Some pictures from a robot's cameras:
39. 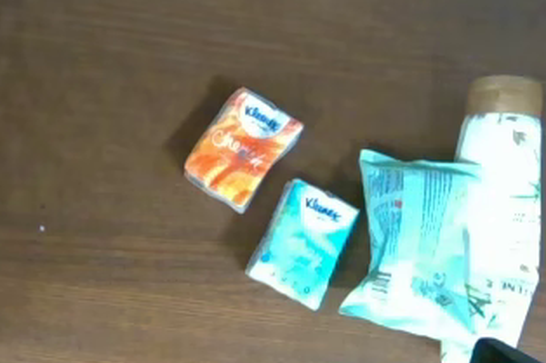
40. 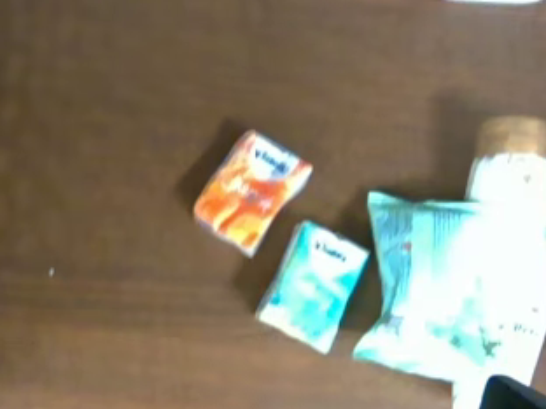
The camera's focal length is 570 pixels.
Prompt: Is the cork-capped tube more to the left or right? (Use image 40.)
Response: right

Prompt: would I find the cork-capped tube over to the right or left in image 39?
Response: right

